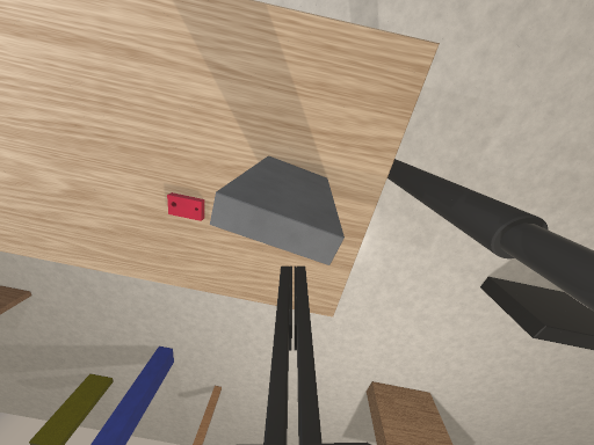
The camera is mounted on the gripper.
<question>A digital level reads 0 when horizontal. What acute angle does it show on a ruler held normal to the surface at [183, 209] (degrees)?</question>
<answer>90 degrees</answer>
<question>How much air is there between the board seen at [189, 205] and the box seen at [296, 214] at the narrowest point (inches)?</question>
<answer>5.2 inches</answer>
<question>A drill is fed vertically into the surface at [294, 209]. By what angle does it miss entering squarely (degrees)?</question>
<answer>90 degrees</answer>
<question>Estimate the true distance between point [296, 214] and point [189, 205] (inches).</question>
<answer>11.8 inches</answer>
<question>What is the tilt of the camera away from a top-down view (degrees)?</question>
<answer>25 degrees</answer>
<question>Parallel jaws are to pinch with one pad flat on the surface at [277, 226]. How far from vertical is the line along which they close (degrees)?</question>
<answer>0 degrees</answer>
